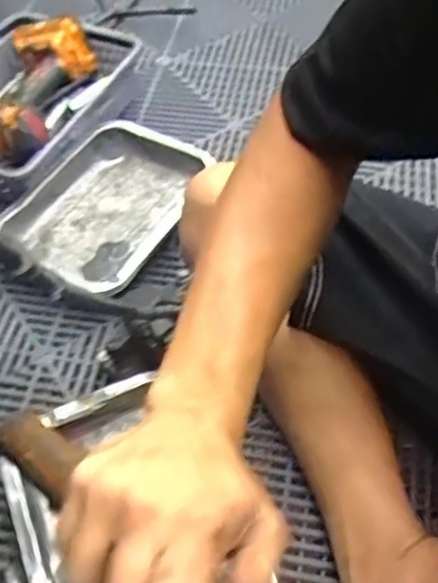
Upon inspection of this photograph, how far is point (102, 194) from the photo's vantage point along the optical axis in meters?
0.79

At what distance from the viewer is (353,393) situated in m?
0.52

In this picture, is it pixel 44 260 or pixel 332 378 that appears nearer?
pixel 332 378

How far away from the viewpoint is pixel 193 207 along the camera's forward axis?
62.9 cm

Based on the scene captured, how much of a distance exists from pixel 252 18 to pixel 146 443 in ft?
3.02

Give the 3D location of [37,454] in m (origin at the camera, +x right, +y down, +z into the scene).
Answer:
(-0.106, 0.095, 0.351)

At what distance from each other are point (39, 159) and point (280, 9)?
0.56 m

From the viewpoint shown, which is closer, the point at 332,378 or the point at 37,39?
the point at 332,378

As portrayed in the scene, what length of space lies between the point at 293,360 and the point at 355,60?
0.880 ft

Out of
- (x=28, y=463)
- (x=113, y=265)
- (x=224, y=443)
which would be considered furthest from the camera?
(x=113, y=265)

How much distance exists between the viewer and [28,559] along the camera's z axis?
0.50 metres

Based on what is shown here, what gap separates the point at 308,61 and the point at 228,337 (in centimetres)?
17.2

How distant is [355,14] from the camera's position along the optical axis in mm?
365

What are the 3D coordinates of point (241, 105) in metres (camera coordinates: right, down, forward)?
(0.033, -0.270, 0.921)

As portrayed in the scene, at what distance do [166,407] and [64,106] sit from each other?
0.65m

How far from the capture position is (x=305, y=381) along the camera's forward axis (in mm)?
535

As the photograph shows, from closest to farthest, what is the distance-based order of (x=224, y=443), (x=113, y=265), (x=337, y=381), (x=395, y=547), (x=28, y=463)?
(x=224, y=443), (x=28, y=463), (x=395, y=547), (x=337, y=381), (x=113, y=265)

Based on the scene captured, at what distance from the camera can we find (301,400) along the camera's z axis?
0.54m

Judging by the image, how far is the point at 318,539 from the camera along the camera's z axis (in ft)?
1.75

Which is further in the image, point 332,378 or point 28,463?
point 332,378

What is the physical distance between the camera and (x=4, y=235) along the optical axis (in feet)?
2.37

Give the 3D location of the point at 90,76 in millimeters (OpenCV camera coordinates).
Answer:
(-186, -311, 915)

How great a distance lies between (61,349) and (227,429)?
0.39 metres
